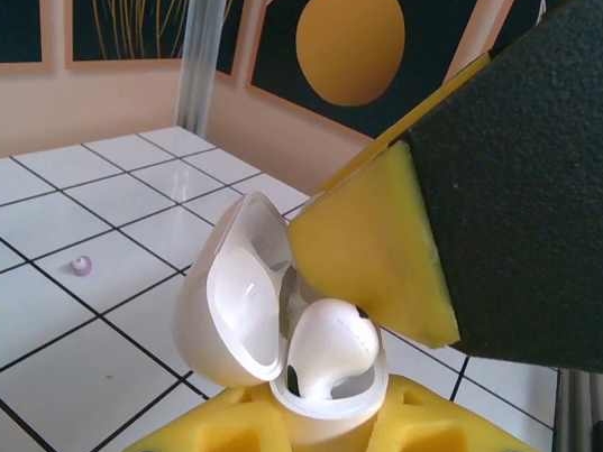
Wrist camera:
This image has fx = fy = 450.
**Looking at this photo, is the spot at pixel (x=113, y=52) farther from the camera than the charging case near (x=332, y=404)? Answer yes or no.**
yes

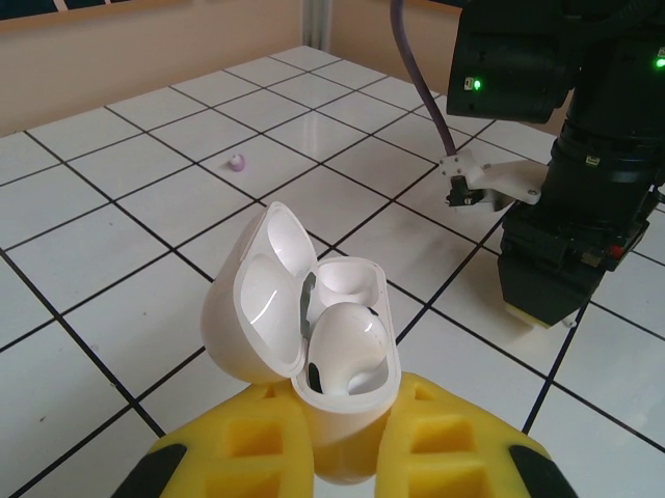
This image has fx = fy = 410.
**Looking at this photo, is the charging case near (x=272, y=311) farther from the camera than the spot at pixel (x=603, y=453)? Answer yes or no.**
no

